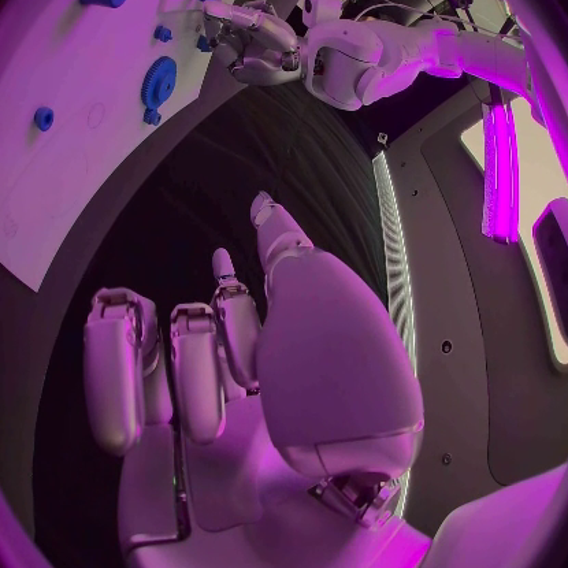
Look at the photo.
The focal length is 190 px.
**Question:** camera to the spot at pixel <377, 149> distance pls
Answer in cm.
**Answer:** Approx. 271 centimeters

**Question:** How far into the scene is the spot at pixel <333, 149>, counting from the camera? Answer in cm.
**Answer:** Approx. 159 centimeters

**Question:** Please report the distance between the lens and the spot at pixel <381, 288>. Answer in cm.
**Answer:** Approx. 138 centimeters

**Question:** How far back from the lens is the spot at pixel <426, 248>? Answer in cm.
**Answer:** Approx. 141 centimeters

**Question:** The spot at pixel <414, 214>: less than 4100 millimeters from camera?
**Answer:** Yes

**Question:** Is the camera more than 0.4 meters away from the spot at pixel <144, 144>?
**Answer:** No

